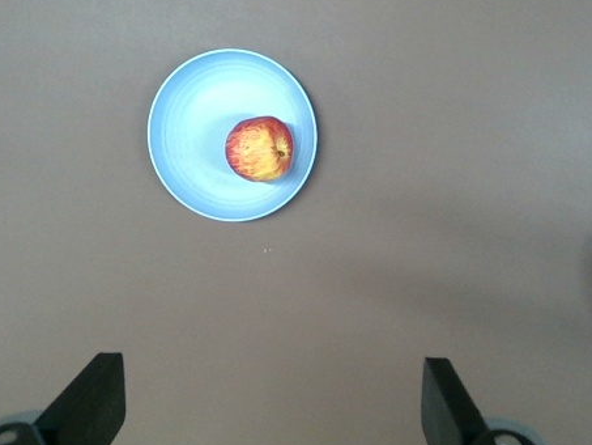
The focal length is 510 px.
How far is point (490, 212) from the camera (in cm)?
60.9
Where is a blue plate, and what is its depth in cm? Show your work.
Location: (191, 126)
Edge pixels: (233, 49), (233, 221)
Apparent size = 221 − 49 = 172 px
Real size ≈ 20.1 cm
Distance from the camera = focal length × real size / apparent size = 510 × 20.1 / 172 = 59.6 cm
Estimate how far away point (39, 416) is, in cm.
11.4
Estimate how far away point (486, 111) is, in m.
0.592
